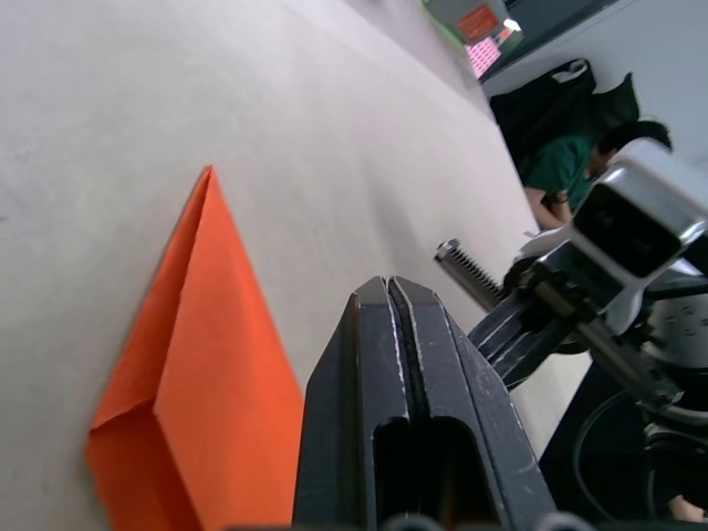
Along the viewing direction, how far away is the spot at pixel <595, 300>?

approx. 19.0 centimetres

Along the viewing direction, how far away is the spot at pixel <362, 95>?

approx. 31.4 centimetres

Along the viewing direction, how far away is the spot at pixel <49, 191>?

approx. 11.8 centimetres

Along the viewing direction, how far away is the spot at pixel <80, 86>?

approx. 13.7 centimetres

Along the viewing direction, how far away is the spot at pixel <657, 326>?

approx. 25.6 centimetres

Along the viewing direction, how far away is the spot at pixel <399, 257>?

approx. 26.6 centimetres

